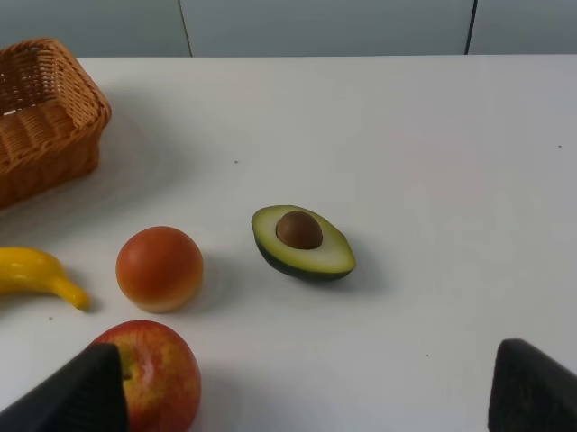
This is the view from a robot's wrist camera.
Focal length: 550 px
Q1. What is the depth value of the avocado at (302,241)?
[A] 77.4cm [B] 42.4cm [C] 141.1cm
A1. B

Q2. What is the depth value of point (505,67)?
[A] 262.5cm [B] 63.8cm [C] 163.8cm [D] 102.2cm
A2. B

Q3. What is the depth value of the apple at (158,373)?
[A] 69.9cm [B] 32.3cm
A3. B

